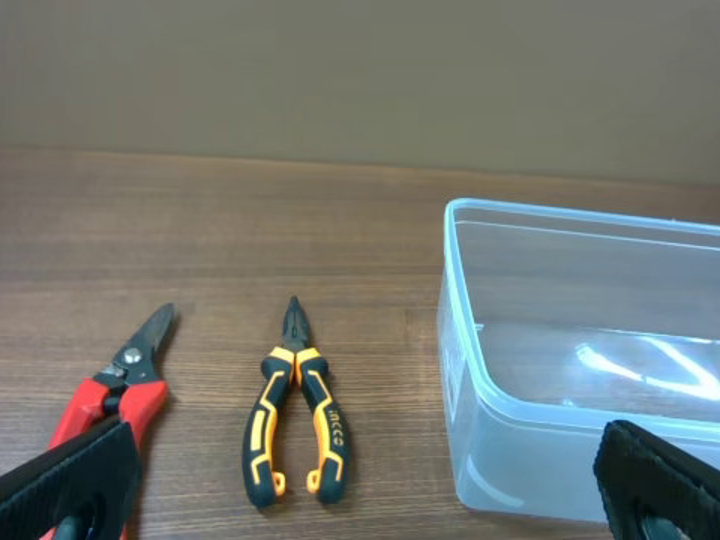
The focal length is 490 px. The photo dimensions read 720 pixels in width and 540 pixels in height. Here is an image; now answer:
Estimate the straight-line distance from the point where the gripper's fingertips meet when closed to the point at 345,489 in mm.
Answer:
186

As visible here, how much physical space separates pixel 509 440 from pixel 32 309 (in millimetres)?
339

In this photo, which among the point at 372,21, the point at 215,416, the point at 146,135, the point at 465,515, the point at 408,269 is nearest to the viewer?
the point at 465,515

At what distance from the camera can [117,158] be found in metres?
0.575

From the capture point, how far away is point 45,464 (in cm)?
7.3

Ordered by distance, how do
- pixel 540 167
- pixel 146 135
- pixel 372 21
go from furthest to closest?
pixel 540 167
pixel 146 135
pixel 372 21

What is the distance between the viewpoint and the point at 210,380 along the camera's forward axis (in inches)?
12.42

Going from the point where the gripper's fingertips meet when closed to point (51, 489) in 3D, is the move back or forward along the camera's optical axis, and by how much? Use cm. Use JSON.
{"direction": "back", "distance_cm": 2.3}

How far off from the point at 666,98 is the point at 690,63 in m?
0.044

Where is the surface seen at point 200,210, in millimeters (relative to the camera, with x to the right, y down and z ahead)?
(-160, -59, 493)

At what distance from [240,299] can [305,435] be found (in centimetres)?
13.8

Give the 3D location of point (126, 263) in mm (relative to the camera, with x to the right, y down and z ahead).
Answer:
(-195, -6, 410)

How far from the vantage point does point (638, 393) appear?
0.336m

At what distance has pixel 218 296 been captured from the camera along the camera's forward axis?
385mm

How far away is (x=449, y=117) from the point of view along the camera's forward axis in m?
0.597

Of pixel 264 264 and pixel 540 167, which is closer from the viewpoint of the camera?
pixel 264 264

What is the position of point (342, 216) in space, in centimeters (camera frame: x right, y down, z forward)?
(-1.8, -5.5, 50.7)

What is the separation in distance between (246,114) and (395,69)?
182mm

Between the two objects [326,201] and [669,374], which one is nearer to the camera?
[669,374]

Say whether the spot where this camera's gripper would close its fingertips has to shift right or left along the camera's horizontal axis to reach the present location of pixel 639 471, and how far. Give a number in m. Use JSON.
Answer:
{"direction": "right", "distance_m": 0.045}

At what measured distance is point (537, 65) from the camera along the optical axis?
56.6 cm

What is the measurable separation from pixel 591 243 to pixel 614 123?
1.238ft

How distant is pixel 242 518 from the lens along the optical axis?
0.801 ft

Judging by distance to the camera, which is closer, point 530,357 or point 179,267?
point 530,357

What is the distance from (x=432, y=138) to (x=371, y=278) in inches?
10.57

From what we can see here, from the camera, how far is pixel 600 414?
0.192m

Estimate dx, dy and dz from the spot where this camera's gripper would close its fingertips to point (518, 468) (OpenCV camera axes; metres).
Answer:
(0.069, 0.054, 0.118)
